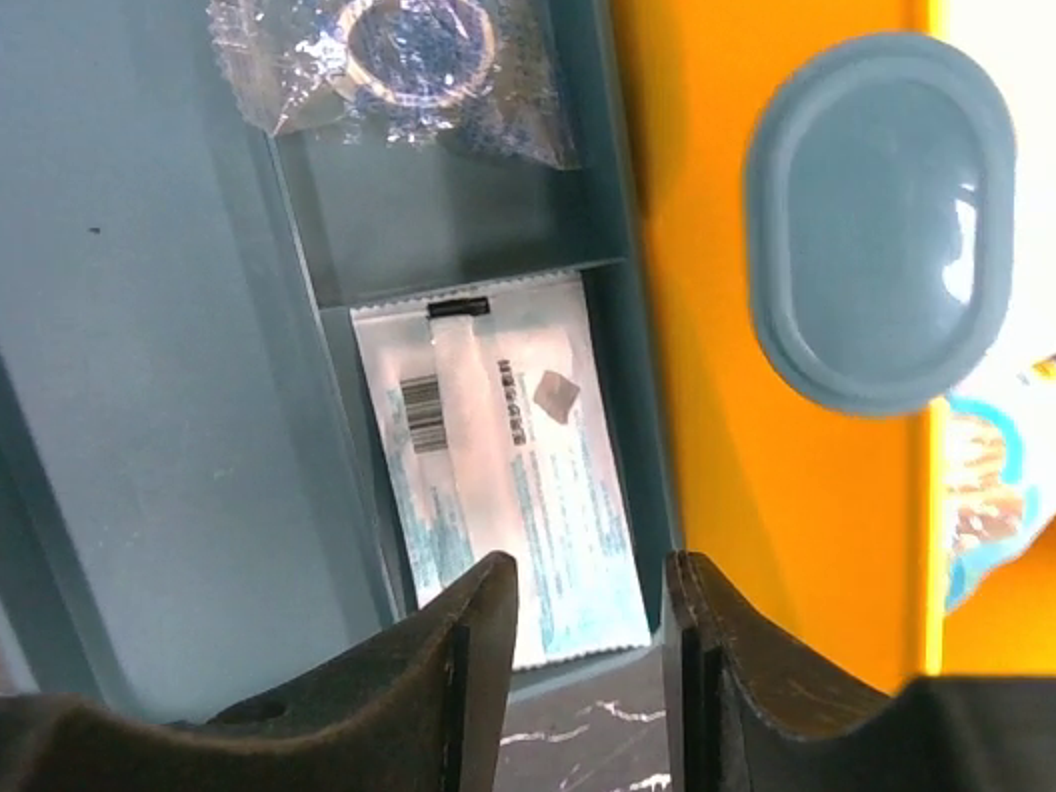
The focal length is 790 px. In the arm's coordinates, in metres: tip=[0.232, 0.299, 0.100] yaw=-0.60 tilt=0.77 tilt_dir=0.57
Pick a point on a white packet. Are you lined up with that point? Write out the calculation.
White packet: pixel (485, 399)
Spot straight below the gripper: (509, 498)
Gap right in the image ≈ -0.005 m
Gap up in the image ≈ 0.025 m
Image right, in the arm's axes = (cos(yaw), sin(yaw)) = (cos(-0.60), sin(-0.60)) = (0.825, -0.565)
Image up, in the arm's axes = (-sin(yaw), cos(yaw)) = (0.565, 0.825)
Move = gap right × image right + gap up × image up = -0.005 × (0.825, -0.565) + 0.025 × (0.565, 0.825) = (0.010, 0.023) m
Goal = tip + move = (0.232, 0.299) + (0.010, 0.023) = (0.242, 0.322) m
Length of the move = √(0.010² + 0.023²) = 0.025 m
Lined up (within 0.02 m)? 0.025 ≥ 0.02, so no
